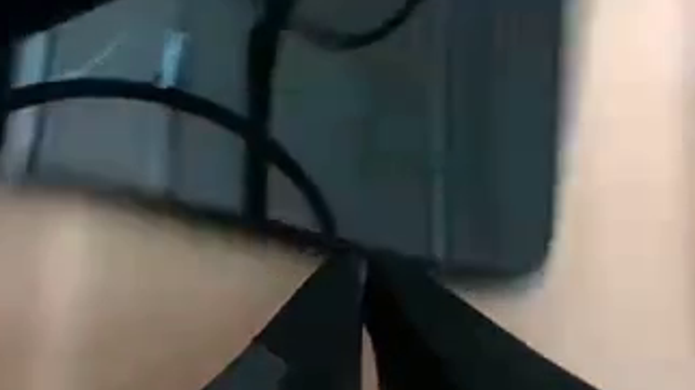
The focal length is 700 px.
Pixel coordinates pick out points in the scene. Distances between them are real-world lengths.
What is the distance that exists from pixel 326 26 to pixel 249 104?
0.066 ft

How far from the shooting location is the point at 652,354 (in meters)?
0.13

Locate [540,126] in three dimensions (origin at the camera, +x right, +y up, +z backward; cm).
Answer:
(3.5, 1.3, -13.1)

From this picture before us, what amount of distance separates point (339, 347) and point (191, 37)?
6.5 cm

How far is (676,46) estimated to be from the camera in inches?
5.65

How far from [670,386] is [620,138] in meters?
0.05

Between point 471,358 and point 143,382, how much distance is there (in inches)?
2.25

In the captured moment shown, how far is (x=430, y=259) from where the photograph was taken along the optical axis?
0.12 meters

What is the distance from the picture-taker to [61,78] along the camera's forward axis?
0.11 m

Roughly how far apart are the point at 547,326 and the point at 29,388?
0.279 feet

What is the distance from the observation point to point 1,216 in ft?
0.34

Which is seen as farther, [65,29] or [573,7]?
[573,7]

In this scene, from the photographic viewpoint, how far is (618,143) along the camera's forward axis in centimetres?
13.5

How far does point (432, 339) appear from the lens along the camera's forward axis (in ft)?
0.25

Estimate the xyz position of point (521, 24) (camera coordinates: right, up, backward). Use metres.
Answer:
(0.033, 0.033, -0.134)

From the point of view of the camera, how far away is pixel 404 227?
4.78 inches

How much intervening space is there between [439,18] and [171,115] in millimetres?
52

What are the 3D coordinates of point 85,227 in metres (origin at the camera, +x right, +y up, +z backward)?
(-0.041, -0.005, -0.106)

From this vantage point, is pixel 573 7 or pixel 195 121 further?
pixel 573 7

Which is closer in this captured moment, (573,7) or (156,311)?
(156,311)

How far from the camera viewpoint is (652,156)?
13.7 cm
